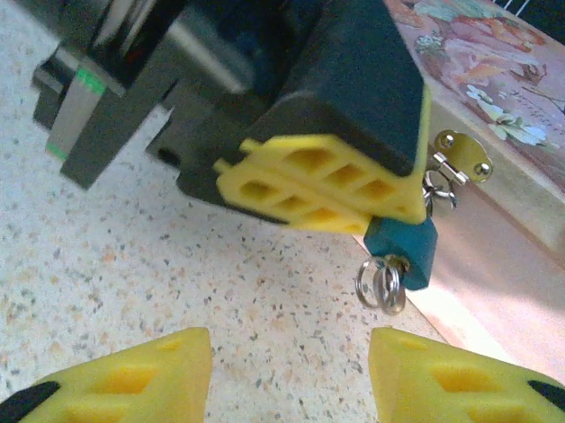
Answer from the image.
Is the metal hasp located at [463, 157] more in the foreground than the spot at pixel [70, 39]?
no
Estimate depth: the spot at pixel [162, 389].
6.3 centimetres
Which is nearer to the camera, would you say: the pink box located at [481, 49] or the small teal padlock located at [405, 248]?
the small teal padlock
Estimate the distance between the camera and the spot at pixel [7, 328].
11.9 centimetres
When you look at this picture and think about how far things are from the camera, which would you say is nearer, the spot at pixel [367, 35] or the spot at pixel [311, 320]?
the spot at pixel [367, 35]
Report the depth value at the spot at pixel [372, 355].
9.1 centimetres
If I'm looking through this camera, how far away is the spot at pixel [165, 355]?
7.5 centimetres
